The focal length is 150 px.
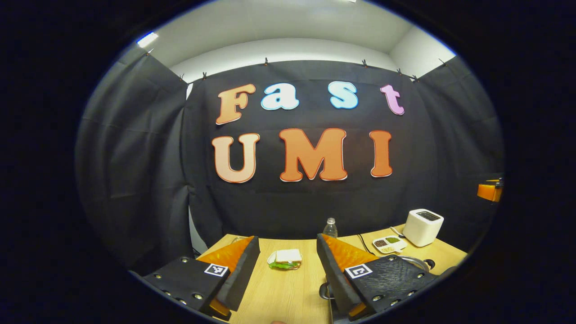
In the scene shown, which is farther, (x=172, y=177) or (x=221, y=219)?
(x=221, y=219)

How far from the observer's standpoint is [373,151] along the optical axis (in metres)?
0.704

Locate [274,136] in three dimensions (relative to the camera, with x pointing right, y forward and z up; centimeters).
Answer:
(-7.6, 74.8, 17.0)

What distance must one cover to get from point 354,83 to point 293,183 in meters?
0.781

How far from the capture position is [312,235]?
0.765m

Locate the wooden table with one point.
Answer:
(288,292)

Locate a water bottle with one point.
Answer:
(331, 227)

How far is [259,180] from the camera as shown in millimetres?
767

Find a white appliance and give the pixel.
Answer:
(423, 227)

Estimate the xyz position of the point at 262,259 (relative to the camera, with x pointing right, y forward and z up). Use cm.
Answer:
(-11.5, 49.3, -47.0)

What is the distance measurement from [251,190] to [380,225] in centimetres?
85.2

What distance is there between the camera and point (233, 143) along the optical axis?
767mm

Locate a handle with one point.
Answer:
(325,291)

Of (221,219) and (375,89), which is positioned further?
(221,219)

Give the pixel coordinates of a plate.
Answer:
(272, 258)

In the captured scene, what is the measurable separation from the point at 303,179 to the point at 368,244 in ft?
1.709

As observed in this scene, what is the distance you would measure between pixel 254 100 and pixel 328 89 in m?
0.440

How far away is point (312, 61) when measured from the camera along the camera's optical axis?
0.709m

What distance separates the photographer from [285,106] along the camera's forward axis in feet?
2.418

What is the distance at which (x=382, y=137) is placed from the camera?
0.692 meters

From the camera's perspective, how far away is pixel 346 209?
729mm
